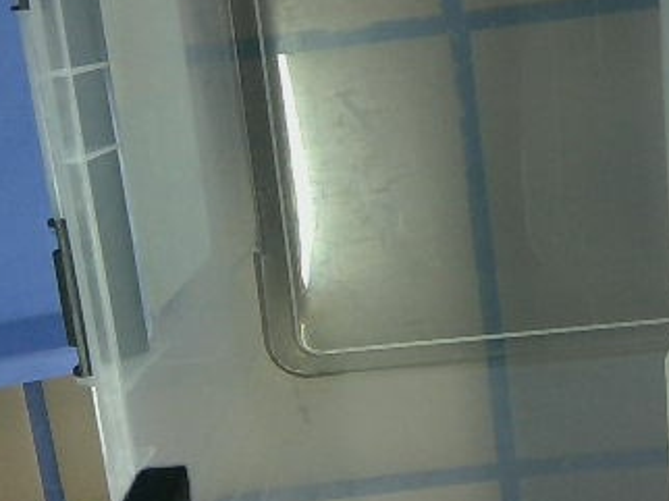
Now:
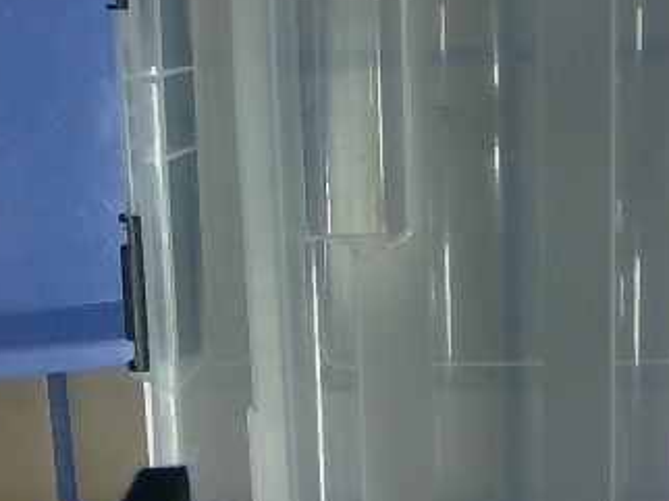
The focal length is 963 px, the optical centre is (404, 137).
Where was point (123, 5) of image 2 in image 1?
[25, 5]
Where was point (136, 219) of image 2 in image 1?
[63, 222]
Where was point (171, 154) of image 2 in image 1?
[90, 154]
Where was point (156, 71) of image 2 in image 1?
[65, 70]
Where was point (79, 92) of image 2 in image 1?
[26, 98]
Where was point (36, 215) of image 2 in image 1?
out of view
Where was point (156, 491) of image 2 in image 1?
on the gripper
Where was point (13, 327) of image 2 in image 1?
out of view
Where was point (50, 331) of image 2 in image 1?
[20, 341]
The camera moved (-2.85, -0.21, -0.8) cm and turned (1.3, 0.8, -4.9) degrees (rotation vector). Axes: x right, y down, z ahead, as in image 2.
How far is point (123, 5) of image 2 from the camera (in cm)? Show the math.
Match in image 1: (25, 5)
Lens distortion: small
Corrected for the turn = (25, 5) rotated by (-1.3, -0.8, 4.9) degrees = (22, -6)
Shift in x = 22 - 123 = -101 px
Pixels from centre = 22 - 404 = -382 px
Depth = (focal length * move right - pixels from centre * move ahead) / shift = (963 * (-2.85) - (-382) * (-0.8)) / (-101) = (-2744.55 - 305.6) / (-101) = -3050.15 / (-101) = 30.2 cm
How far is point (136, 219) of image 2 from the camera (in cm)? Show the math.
Match in image 1: (63, 222)
Lens distortion: small
Corrected for the turn = (63, 222) rotated by (-1.3, -0.8, 4.9) degrees = (40, 214)
Shift in x = 40 - 136 = -96 px
Pixels from centre = 40 - 404 = -364 px
Depth = (focal length * move right - pixels from centre * move ahead) / shift = (963 * (-2.85) - (-364) * (-0.8)) / (-96) = (-2744.55 - 291.2) / (-96) = -3035.75 / (-96) = 31.6 cm
